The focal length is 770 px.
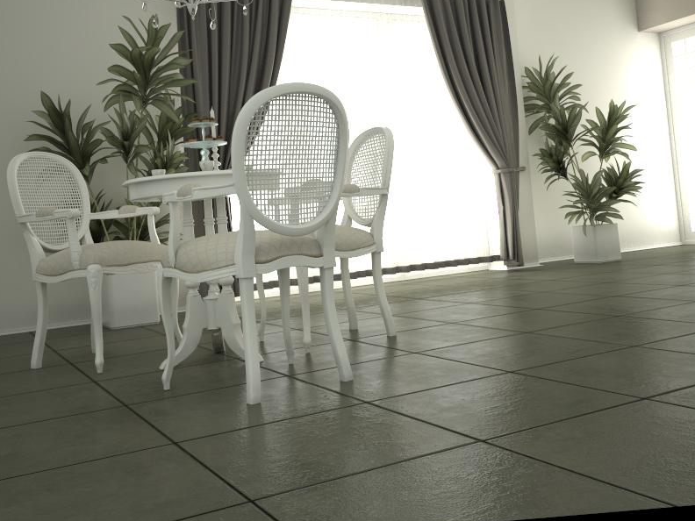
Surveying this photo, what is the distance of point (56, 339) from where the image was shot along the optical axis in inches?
190

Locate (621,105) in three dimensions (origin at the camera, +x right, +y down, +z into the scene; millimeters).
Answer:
(2713, -1527, 7530)

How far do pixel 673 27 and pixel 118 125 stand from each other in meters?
6.65

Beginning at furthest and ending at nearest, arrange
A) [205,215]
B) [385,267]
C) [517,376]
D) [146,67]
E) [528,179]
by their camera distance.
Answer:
[528,179] → [385,267] → [146,67] → [205,215] → [517,376]

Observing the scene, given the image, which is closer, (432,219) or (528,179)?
(432,219)

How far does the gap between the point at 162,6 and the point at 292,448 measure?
467cm

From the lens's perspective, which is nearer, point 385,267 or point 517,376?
point 517,376

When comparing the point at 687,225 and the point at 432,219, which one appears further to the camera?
the point at 687,225

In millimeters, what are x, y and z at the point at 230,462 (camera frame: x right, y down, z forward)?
(-291, 498, 1994)

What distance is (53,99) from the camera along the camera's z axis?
18.0ft

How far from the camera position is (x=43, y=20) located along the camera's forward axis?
17.8ft

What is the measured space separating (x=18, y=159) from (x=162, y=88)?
1.50m

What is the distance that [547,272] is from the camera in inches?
267

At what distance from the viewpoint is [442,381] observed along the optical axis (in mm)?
2717

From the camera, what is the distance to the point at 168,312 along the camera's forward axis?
2.96 metres

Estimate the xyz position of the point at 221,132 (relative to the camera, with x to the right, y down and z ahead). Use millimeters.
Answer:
(-950, -961, 5778)

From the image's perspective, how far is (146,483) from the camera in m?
1.88

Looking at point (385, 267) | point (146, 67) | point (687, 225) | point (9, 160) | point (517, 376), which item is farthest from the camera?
point (687, 225)

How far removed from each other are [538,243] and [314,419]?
238 inches

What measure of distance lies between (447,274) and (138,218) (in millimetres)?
3151

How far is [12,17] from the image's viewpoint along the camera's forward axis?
17.5 ft

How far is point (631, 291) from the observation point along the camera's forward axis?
4862mm

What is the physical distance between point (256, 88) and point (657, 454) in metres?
4.82
